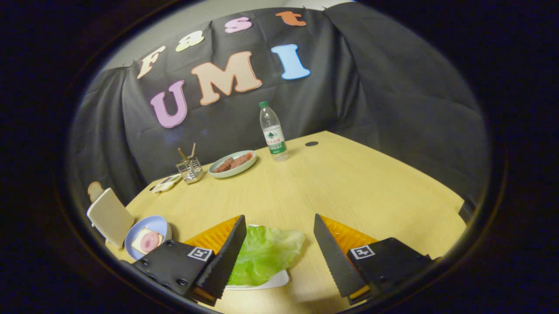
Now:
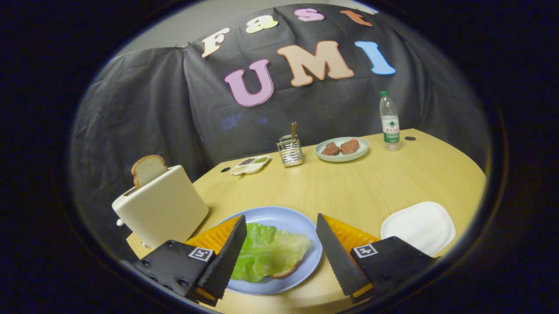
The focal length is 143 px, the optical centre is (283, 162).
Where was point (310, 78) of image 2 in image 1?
[217, 95]
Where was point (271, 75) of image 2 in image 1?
[185, 95]
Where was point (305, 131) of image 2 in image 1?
[216, 147]
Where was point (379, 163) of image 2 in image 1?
[255, 176]
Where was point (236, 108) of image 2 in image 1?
[160, 130]
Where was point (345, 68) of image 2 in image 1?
[253, 79]
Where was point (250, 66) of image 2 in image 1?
[170, 88]
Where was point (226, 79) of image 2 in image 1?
[151, 102]
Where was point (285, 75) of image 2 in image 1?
[197, 94]
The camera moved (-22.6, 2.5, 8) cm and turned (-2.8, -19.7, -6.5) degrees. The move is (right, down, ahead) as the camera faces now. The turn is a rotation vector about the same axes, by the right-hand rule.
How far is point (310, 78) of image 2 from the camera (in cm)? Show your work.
Match in image 1: (217, 95)
Lens distortion: too large to triangulate
Depth by eye ~ 64.0 cm
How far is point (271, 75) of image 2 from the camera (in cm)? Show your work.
Match in image 1: (185, 95)
Lens distortion: too large to triangulate
Depth by eye ~ 67.4 cm
